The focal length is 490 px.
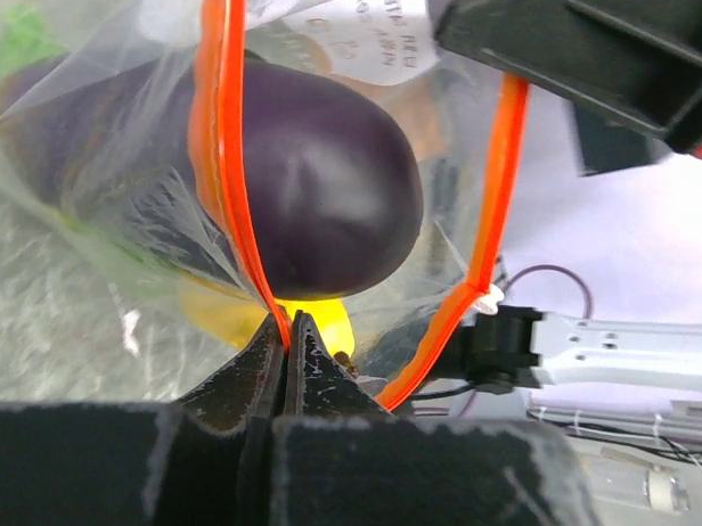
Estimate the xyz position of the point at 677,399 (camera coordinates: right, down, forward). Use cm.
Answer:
(47.6, 19.9, 75.0)

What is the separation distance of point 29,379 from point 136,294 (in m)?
0.083

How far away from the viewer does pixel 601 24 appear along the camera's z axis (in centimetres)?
15.2

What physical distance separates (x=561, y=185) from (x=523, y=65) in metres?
0.636

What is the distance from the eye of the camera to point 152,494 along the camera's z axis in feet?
0.101

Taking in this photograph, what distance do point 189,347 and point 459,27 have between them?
30.5cm

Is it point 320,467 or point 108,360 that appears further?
point 108,360

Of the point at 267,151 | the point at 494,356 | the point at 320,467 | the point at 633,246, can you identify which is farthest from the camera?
the point at 633,246

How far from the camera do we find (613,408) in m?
0.796

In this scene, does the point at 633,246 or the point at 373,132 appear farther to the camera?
the point at 633,246

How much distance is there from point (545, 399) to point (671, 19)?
0.795 m

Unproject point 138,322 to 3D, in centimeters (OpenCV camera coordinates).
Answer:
(-15.3, 4.3, 34.2)

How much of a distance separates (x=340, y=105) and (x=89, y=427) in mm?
127

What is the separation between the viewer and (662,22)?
152mm

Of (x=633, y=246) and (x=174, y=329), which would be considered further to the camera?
(x=633, y=246)

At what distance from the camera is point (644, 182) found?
67.5 cm

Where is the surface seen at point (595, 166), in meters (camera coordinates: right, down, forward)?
(0.155, -0.061, 0.324)

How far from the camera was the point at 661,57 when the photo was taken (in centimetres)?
16.0

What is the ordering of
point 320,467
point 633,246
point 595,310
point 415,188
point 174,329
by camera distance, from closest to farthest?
point 320,467, point 415,188, point 174,329, point 633,246, point 595,310

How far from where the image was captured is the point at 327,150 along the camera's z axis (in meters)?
0.138

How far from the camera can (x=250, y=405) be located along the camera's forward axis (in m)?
0.076

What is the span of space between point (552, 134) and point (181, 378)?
2.007 ft

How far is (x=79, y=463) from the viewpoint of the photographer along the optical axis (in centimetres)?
3.0
